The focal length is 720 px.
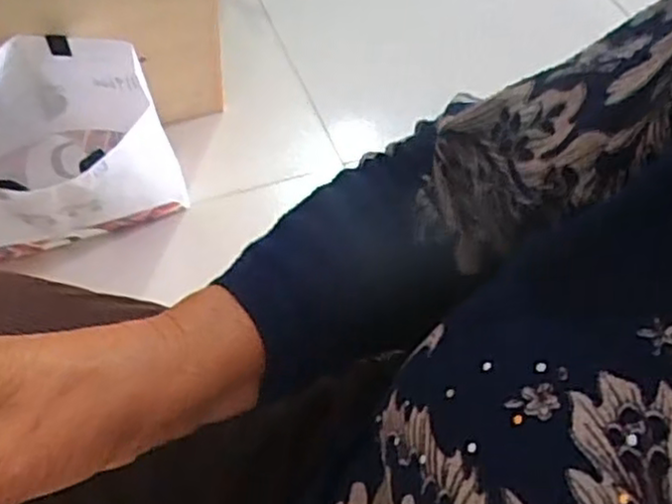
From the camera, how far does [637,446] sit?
0.206m

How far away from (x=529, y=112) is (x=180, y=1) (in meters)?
0.825

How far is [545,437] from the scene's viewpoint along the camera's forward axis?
0.221 meters

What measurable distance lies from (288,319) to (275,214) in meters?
0.734

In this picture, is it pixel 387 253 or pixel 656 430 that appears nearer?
pixel 656 430

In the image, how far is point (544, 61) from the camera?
2652 millimetres

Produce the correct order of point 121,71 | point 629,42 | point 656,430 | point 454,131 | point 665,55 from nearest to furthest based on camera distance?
point 656,430 < point 665,55 < point 629,42 < point 454,131 < point 121,71

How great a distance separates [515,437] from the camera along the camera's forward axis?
0.741ft

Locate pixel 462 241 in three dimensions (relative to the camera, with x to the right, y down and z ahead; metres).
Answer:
(0.056, -0.005, 0.338)

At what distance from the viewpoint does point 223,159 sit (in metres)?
1.157

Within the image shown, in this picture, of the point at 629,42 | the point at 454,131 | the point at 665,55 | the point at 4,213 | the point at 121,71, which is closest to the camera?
the point at 665,55

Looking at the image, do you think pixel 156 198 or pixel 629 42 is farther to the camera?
pixel 156 198

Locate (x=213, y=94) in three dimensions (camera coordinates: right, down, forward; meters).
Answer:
(-0.210, -0.269, 1.208)

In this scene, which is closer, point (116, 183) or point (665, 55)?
point (665, 55)

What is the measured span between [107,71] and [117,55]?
0.038m

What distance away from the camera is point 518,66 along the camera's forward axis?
2.580 m

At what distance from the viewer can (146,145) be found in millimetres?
921

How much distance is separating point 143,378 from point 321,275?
12.6 centimetres

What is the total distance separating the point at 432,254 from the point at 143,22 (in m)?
0.808

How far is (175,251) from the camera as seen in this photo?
3.276ft

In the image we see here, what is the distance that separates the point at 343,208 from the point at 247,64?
3.266 feet

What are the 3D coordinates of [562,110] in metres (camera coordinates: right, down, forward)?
(0.090, -0.058, 0.305)

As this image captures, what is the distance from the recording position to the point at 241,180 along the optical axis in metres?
1.162
